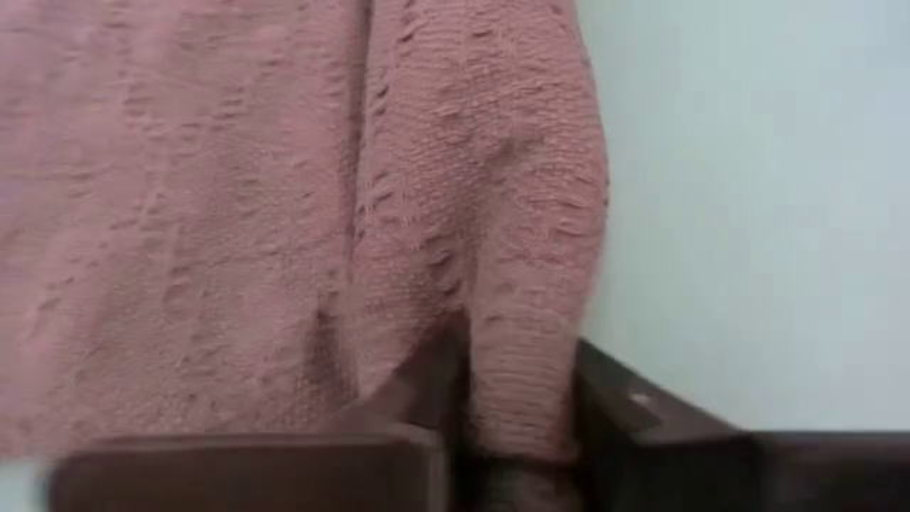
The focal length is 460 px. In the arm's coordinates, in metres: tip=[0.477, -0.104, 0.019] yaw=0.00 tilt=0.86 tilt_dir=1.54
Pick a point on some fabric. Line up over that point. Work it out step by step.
Fabric: at (304, 171)
Spot straight below the gripper: (501, 341)
Error right in the image ≈ -0.057 m
Error up in the image ≈ 0.056 m
Image right, in the arm's axes = (cos(yaw), sin(yaw)) = (cos(0.00), sin(0.00)) = (1.000, 0.000)
Image up, in the arm's axes = (-sin(yaw), cos(yaw)) = (0.000, 1.000)
Move = error right * image right + error up * image up = -0.057 * (1.000, 0.000) + 0.056 * (0.000, 1.000) = (-0.057, 0.056) m
New position = tip + move = (0.477, -0.104) + (-0.057, 0.056) = (0.420, -0.048) m
Distance to move = sqrt((-0.057)^2 + 0.056^2) = 0.080 m
Lined up before moving (within 0.02 m)? 0.080 >= 0.02, so no
